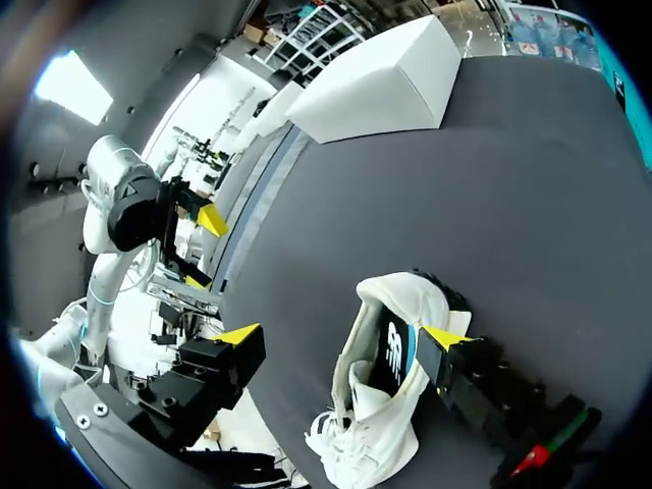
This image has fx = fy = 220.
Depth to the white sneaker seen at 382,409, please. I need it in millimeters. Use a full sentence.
The depth of the white sneaker seen at 382,409 is 120mm.
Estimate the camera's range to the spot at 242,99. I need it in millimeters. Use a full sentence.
The camera depth at the spot at 242,99 is 2735mm.
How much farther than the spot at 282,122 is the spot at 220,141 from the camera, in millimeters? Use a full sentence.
The distance from the camera to the spot at 220,141 minus the distance to the spot at 282,122 comes out to 2060mm.
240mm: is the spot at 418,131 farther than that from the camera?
yes
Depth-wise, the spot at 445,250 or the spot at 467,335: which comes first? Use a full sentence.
Between the spot at 467,335 and the spot at 445,250, the nearer to the camera turns out to be the spot at 467,335.
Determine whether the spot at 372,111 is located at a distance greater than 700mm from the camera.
no
